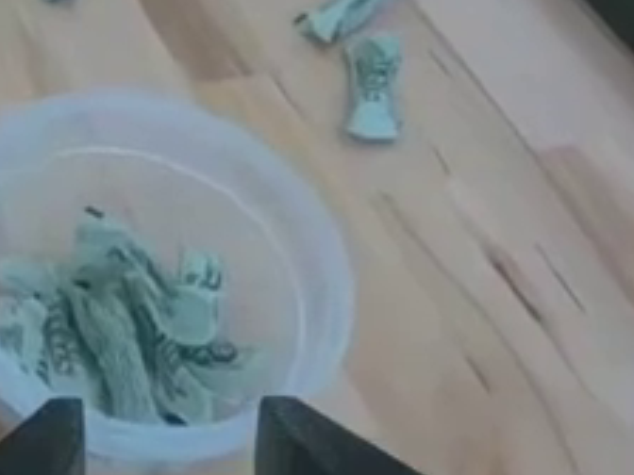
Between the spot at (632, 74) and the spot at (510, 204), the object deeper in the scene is the spot at (632, 74).
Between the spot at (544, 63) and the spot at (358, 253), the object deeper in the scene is the spot at (544, 63).
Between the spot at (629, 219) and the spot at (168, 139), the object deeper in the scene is the spot at (629, 219).
